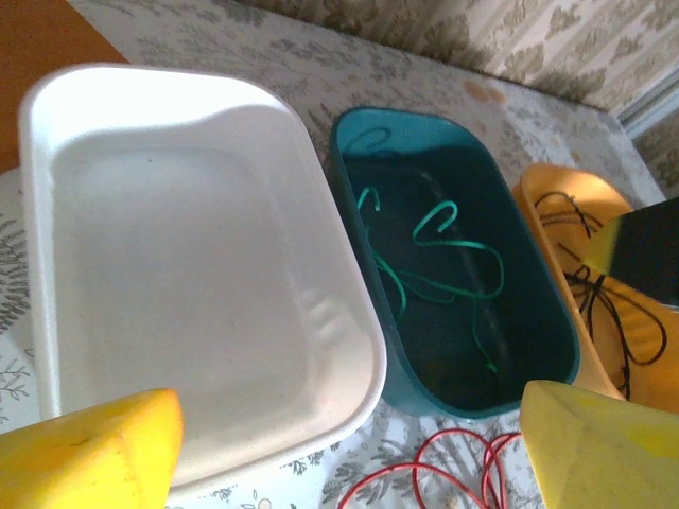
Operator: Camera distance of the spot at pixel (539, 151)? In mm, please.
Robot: Its depth is about 545 millimetres.
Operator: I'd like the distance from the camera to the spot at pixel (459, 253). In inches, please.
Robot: Estimated at 15.2 inches.
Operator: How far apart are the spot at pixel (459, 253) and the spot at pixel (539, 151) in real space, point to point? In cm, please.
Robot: The distance is about 25.9 centimetres.
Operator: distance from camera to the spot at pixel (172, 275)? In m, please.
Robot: 0.268 metres.
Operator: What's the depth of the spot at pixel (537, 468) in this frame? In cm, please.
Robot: The depth is 8.8 centimetres.
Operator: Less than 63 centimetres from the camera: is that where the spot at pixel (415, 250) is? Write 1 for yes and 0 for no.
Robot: 1
